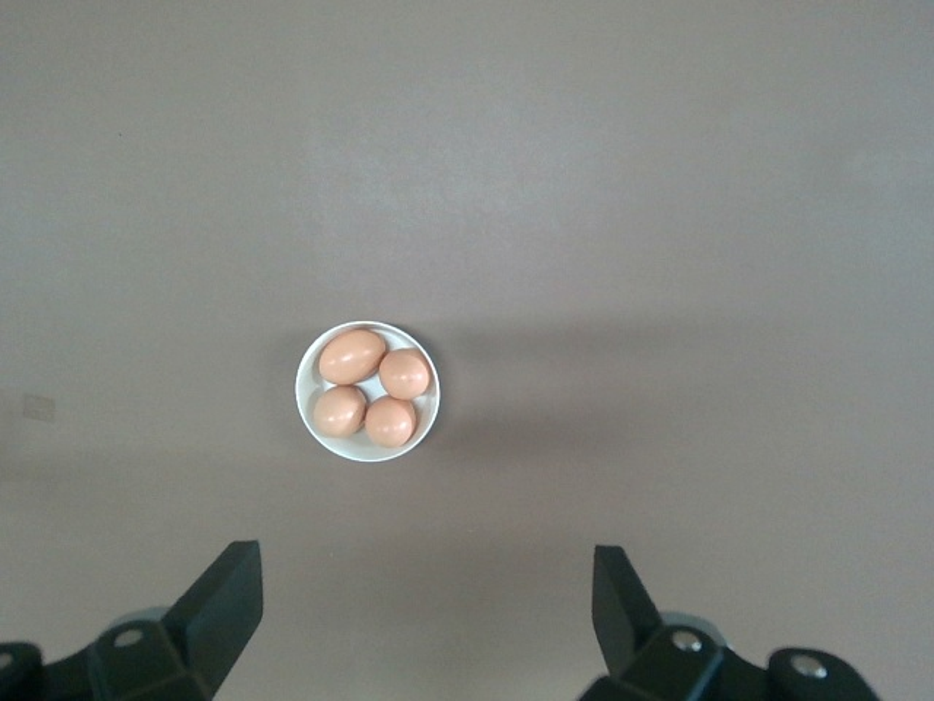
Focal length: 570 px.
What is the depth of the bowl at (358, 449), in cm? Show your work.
True span ≈ 12.3 cm
Edges: (295, 392), (440, 392)
Span in pixels = 440 - 295 = 145 px
Depth = focal length * true span / span in pixels = 570 * 12.3 / 145 = 48.4 cm
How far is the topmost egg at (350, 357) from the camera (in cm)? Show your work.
True span ≈ 5.7 cm
Edges: (322, 371), (383, 341)
Span in pixels = sqrt((383 - 322)^2 + (371 - 341)^2) = 68 px
Depth = focal length * true span / span in pixels = 570 * 5.7 / 68 = 47.8 cm
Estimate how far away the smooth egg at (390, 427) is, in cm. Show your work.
True span ≈ 4.2 cm
Edges: (390, 396), (390, 447)
Span in pixels = 447 - 396 = 51 px
Depth = focal length * true span / span in pixels = 570 * 4.2 / 51 = 46.9 cm
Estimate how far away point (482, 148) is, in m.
0.473
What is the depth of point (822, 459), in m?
0.514
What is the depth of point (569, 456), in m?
0.518
